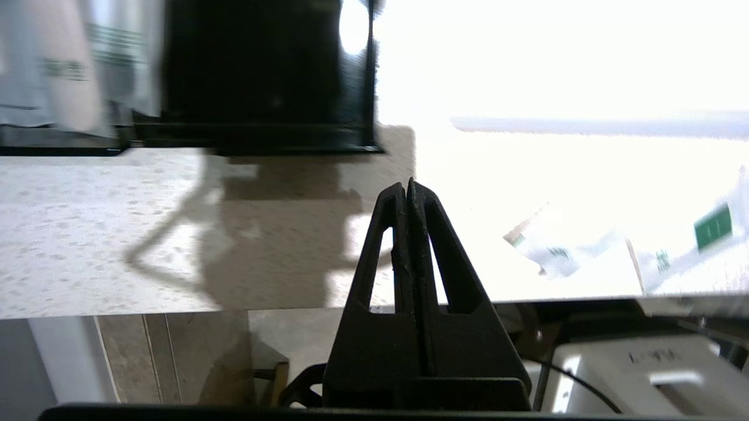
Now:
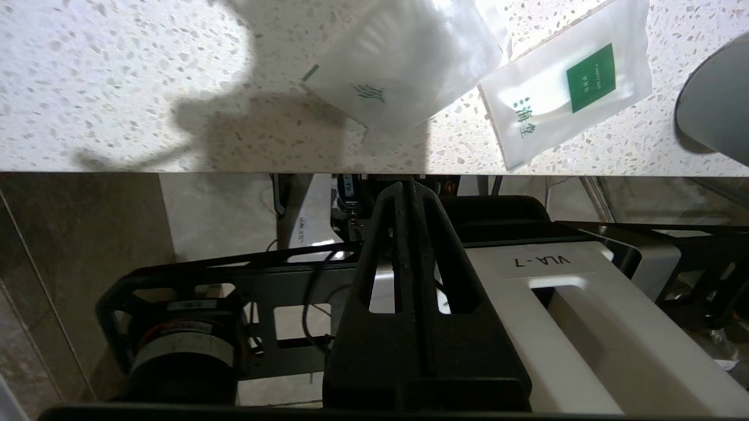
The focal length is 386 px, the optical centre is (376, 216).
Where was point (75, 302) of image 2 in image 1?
[190, 383]
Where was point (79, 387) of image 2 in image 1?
out of view
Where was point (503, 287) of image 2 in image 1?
[627, 383]
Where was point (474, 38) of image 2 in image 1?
[626, 209]
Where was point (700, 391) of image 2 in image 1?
out of view
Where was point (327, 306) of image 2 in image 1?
hidden
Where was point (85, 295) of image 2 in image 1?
[196, 376]
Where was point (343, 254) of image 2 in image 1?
hidden
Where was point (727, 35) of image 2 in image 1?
out of view
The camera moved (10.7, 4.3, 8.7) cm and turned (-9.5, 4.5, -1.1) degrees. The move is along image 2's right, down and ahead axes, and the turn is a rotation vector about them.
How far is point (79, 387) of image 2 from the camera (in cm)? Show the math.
In image 1: out of view, so can't triangulate
Depth by eye ≈ 70.3 cm
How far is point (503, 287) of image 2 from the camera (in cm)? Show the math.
In image 1: (627, 383)
Lens distortion: small
Without the rotation = (627, 383) rotated by (9.5, -4.5, 1.1) degrees = (572, 310)
Disparity in x = 572 - 503 = 69 px
Pixels from centre = 572 - 376 = 196 px
Depth = (focal length * move right - pixels from centre * move ahead) / disparity = (386 * 10.7 - 196 * 8.7) / 69 = (4130.2 - 1705.2) / 69 = 2425 / 69 = 35.1 cm
